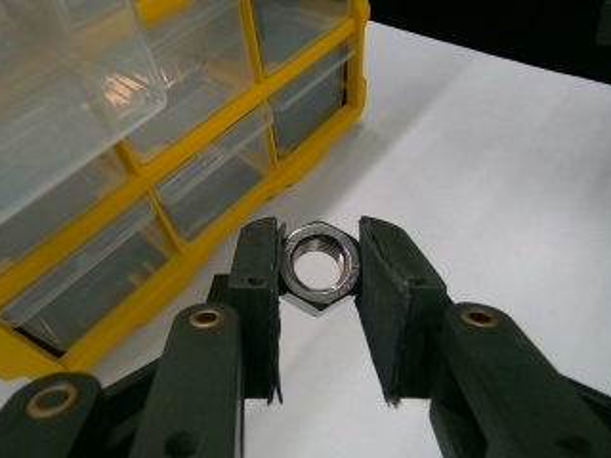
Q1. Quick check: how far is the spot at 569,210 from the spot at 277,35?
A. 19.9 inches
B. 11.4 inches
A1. B

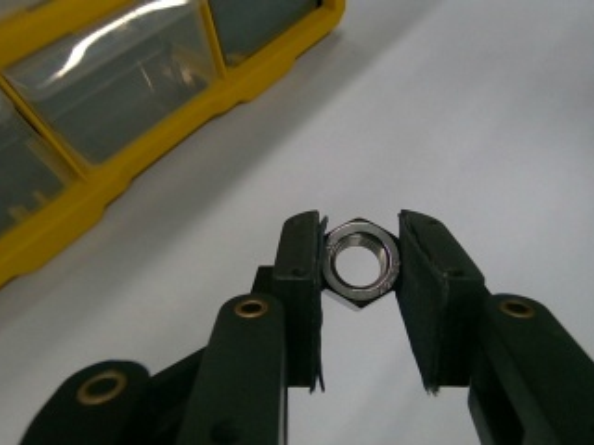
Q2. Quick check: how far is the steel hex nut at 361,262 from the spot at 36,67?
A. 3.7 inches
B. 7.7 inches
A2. B

